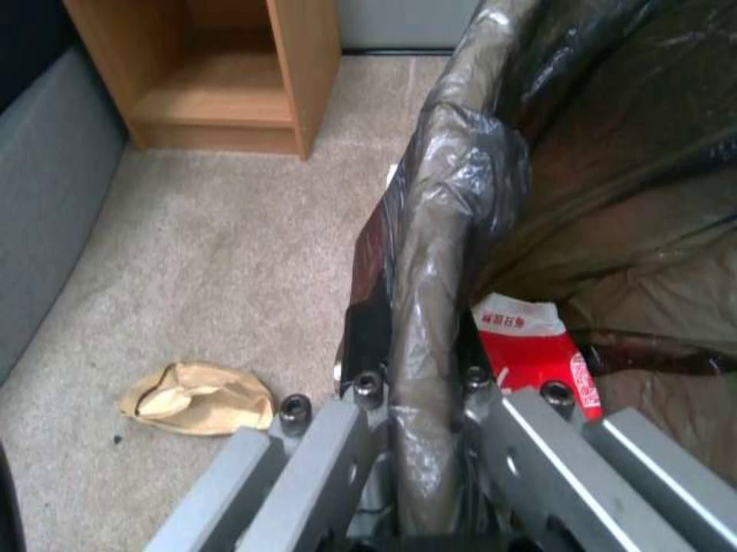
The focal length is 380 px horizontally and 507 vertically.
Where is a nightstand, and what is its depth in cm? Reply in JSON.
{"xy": [230, 70], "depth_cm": 86.3}
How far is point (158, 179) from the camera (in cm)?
81.2
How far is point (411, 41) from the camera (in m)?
0.915
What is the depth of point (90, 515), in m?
0.498
